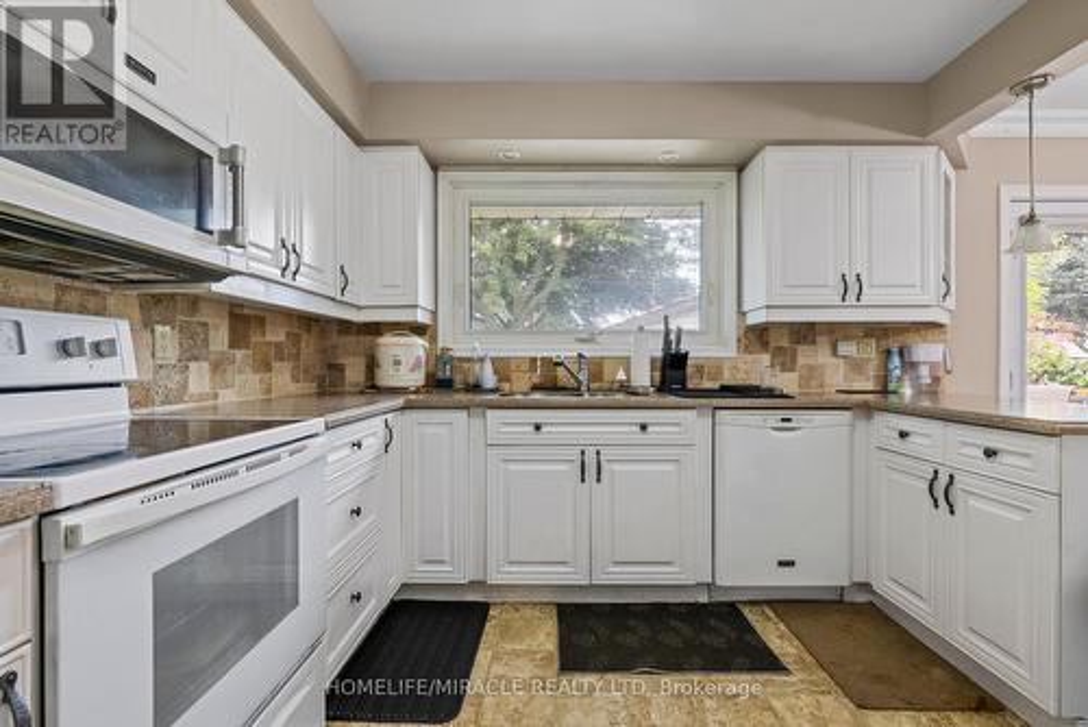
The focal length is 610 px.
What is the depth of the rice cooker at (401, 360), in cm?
294.3
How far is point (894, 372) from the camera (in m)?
3.109
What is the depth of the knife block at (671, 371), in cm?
302.9
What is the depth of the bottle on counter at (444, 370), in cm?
312.7
